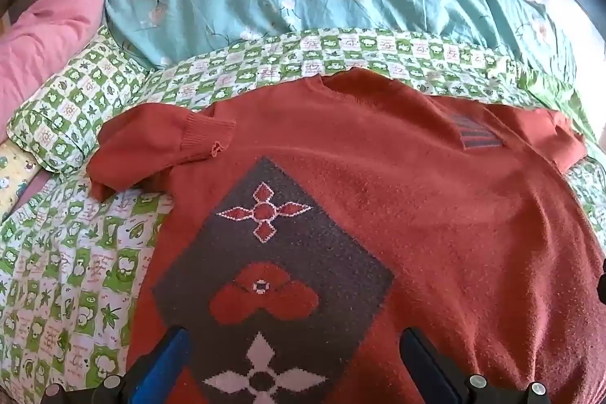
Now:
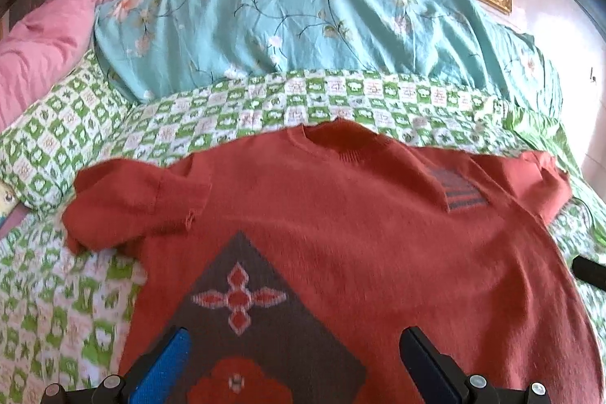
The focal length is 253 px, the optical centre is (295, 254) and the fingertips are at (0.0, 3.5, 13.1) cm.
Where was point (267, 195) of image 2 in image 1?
[290, 129]
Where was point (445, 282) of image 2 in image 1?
[466, 207]
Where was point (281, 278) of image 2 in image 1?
[305, 193]
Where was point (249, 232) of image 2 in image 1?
[273, 156]
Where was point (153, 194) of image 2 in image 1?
[178, 133]
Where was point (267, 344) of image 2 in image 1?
[292, 250]
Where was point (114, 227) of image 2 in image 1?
[140, 165]
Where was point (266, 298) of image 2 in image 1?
[291, 210]
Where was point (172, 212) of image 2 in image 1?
[198, 146]
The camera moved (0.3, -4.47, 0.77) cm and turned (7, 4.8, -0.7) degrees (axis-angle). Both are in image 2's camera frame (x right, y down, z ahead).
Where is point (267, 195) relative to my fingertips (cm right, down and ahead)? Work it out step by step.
Match in image 1: (290, 129)
Lens distortion: too large to triangulate
Depth by eye ≈ 26.7 cm
Right of the camera = (x - centre x) · depth / focal length = (267 - 295) · 26.7 / 253 = -3.0 cm
Down from the camera = (y - centre y) · depth / focal length = (195 - 254) · 26.7 / 253 = -6.2 cm
Offset = (right, down, depth) - fingertips = (-3.0, -6.2, 26.7) - (0.0, 3.5, 13.1) = (-3.0, -9.7, 13.6) cm
Would closing now pinch that exact spot? no
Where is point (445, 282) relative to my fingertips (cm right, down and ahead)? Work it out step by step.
Match in image 1: (466, 207)
Lens distortion: too large to triangulate
Depth by eye ≈ 20.0 cm
Right of the camera ≈ 13.7 cm
Down from the camera ≈ 2.6 cm
Offset = (right, down, depth) - fingertips = (13.7, 2.6, 20.0) - (0.0, 3.5, 13.1) = (13.7, -0.9, 6.9) cm
Would closing now pinch that exact spot? no
